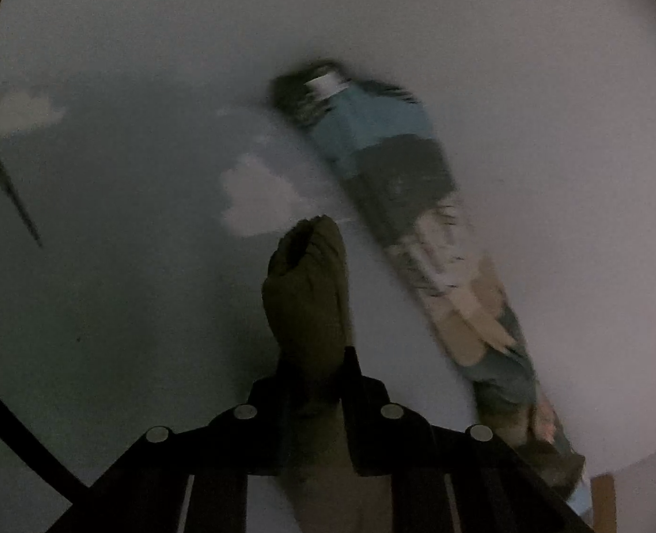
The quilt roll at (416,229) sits 47.1 centimeters from the camera.
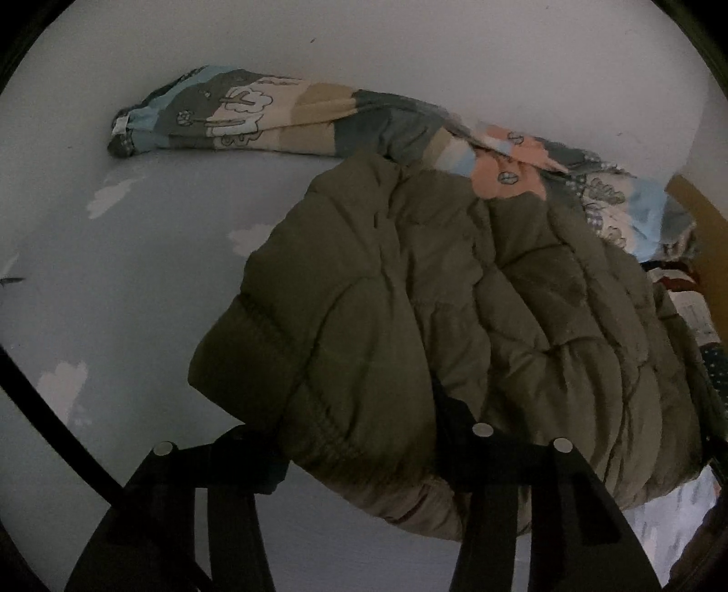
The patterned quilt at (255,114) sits 44.2 centimeters from the camera.
